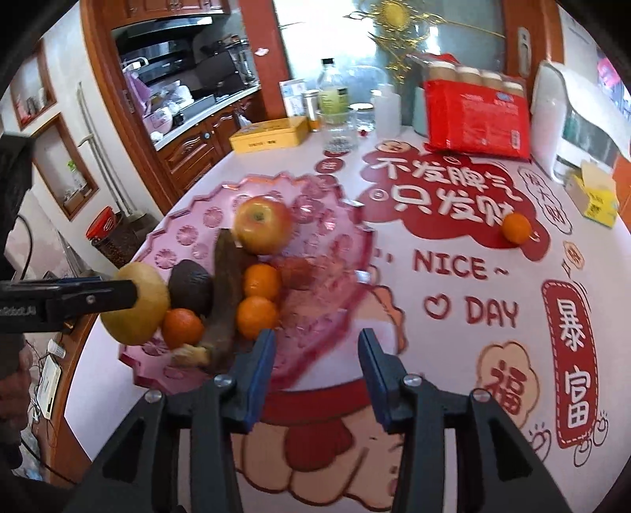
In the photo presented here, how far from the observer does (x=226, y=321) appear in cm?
18.8

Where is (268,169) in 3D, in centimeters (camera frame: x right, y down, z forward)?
(-9.6, -20.3, 44.6)

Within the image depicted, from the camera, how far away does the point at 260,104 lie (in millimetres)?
1721

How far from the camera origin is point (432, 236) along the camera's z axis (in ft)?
0.89

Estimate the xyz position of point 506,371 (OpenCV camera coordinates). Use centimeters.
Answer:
(17.7, 9.3, 15.9)

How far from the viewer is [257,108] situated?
1.70m

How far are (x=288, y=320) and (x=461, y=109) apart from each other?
481mm

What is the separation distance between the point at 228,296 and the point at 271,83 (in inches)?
24.89

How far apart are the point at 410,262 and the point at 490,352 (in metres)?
0.13

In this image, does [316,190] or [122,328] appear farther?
[316,190]

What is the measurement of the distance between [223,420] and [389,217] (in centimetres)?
30.0

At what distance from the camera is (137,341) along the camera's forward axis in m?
0.15

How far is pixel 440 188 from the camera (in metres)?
0.33

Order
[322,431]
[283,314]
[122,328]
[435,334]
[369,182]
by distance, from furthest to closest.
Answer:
1. [369,182]
2. [283,314]
3. [435,334]
4. [322,431]
5. [122,328]

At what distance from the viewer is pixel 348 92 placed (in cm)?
45.0

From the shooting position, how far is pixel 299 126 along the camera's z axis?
0.48m

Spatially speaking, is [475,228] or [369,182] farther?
[369,182]

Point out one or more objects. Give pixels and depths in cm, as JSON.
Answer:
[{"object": "table", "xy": [454, 347], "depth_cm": 18.8}]
